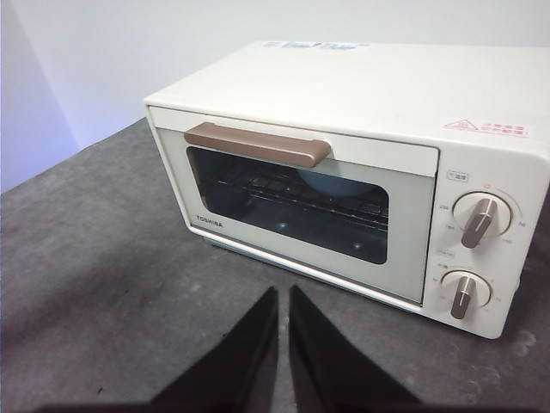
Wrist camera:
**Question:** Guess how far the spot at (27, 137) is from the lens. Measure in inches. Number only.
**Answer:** 45.7

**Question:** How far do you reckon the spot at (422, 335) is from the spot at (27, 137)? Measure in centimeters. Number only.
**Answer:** 123.4

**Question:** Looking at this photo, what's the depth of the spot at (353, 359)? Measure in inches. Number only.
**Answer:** 3.1

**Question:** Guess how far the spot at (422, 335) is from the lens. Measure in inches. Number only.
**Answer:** 14.6

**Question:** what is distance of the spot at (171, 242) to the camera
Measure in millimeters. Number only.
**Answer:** 534

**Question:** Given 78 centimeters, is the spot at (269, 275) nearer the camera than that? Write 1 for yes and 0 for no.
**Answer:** 1

